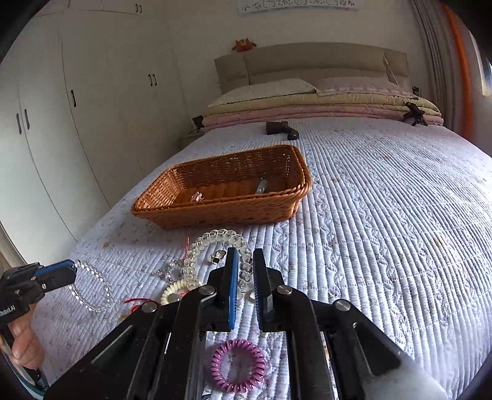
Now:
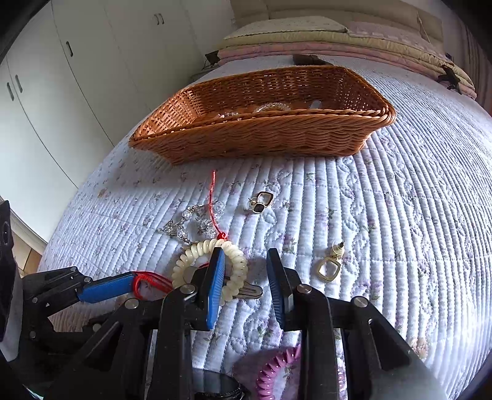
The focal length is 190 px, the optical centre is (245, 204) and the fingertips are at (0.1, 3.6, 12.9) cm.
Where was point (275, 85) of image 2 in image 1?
[238, 166]
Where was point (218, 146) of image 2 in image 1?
[192, 219]
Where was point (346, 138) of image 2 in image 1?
[276, 210]
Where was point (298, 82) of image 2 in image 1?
[255, 162]
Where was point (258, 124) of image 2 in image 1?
[215, 207]
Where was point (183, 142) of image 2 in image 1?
[169, 216]
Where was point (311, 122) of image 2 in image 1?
[247, 204]
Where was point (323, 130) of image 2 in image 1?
[257, 207]
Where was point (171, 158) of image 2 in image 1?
[160, 225]
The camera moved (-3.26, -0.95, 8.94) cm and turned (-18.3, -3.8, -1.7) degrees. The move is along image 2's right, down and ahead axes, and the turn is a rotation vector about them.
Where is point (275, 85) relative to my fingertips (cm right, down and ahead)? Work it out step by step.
Match in image 1: (238, 166)
Lens distortion: too large to triangulate
Depth by eye ≈ 24.9 cm
Right of the camera ≈ 4.7 cm
Down from the camera ≈ -18.6 cm
From the fingertips = (right, down, depth) - fingertips = (4.7, -18.6, 24.9) - (0.1, 3.6, 12.9) = (4.6, -22.2, 12.0) cm
Between the fingers? no
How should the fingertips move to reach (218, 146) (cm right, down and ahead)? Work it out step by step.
Match in image 1: (192, 219)
Lens distortion: too large to triangulate
Depth by eye ≈ 18.3 cm
Right of the camera ≈ -2.7 cm
Down from the camera ≈ -5.9 cm
From the fingertips = (right, down, depth) - fingertips = (-2.7, -5.9, 18.3) - (0.1, 3.6, 12.9) = (-2.8, -9.5, 5.4) cm
Between the fingers? no
